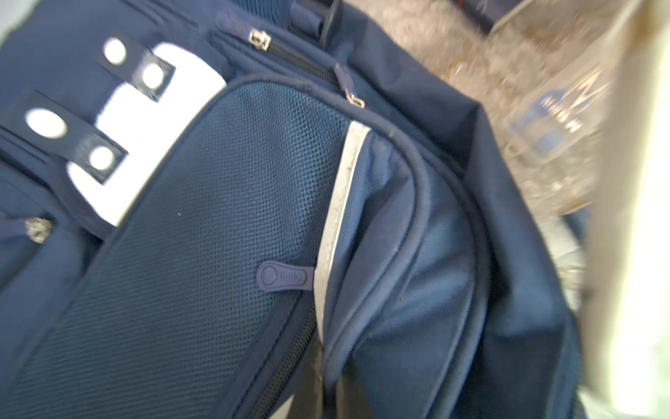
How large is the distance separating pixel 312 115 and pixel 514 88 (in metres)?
0.176

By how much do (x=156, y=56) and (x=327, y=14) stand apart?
0.352 ft

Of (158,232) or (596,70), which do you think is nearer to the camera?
(158,232)

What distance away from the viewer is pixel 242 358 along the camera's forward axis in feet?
0.328

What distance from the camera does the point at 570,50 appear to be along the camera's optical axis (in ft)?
0.609

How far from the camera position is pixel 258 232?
0.109 metres

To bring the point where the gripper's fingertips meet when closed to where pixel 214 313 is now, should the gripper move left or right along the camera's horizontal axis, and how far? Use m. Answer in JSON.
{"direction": "left", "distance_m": 0.050}

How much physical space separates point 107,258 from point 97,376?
2.00 inches

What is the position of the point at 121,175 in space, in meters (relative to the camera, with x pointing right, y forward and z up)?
(-0.113, 0.127, 0.021)

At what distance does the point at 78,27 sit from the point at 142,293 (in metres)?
0.170

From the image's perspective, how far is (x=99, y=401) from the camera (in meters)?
0.104

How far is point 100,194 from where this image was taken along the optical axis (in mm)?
127

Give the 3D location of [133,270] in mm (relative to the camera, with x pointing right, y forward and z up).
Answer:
(-97, 116, -25)

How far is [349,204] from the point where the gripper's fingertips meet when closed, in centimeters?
5.6

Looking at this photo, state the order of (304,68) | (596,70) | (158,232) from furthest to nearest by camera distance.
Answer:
(596,70), (304,68), (158,232)

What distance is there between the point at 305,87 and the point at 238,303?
0.101 m

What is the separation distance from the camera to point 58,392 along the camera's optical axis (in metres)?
0.107

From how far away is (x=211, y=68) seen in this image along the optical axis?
0.145m

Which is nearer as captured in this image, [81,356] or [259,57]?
[81,356]

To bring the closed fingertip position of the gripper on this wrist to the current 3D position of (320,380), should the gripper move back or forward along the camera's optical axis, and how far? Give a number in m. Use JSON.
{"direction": "back", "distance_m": 0.021}

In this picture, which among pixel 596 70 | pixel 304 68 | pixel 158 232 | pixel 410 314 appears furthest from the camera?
pixel 596 70

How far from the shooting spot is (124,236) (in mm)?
122

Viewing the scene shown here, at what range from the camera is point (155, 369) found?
0.103 metres

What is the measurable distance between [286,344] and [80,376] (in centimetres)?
9.7

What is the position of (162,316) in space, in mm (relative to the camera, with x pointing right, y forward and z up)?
(-76, 108, -43)

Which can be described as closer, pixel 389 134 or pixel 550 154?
pixel 389 134

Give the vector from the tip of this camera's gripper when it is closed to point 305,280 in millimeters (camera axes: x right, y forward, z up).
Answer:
(-10, 9, 24)
